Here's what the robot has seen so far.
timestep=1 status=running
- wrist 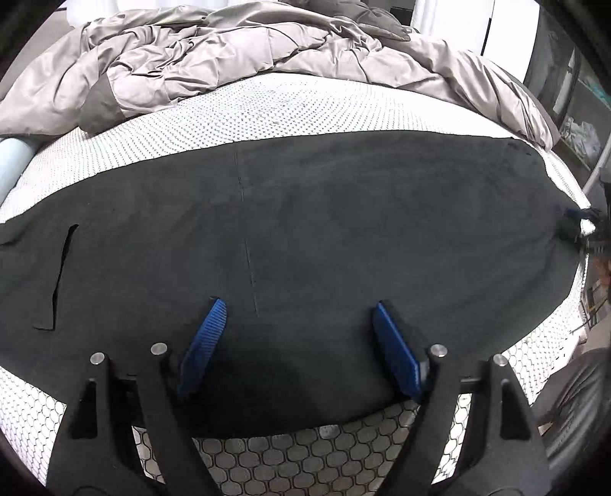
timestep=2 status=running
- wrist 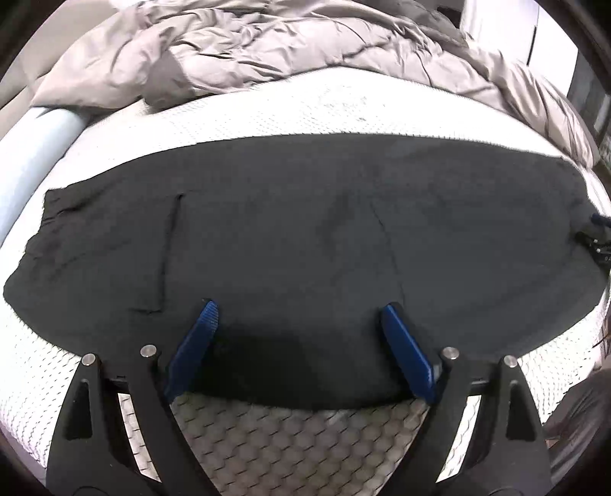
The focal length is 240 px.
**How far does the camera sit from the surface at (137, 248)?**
14.3 cm

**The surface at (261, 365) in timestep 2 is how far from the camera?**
10.5 cm

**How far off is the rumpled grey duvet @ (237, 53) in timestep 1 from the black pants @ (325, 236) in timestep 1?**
56.3 cm

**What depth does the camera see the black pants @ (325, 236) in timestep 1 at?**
15.7 cm

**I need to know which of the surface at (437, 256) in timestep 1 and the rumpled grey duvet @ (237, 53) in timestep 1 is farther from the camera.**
the rumpled grey duvet @ (237, 53) in timestep 1

